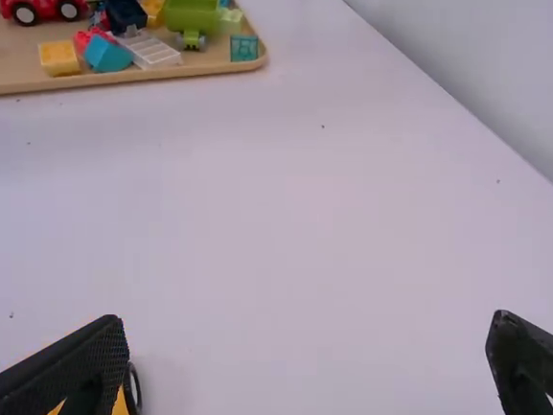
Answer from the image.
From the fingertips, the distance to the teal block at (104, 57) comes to 41.2 cm.
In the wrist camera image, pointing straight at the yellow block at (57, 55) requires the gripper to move up.
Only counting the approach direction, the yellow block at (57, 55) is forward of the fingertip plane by 33.7 cm.
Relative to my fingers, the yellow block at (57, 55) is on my left.
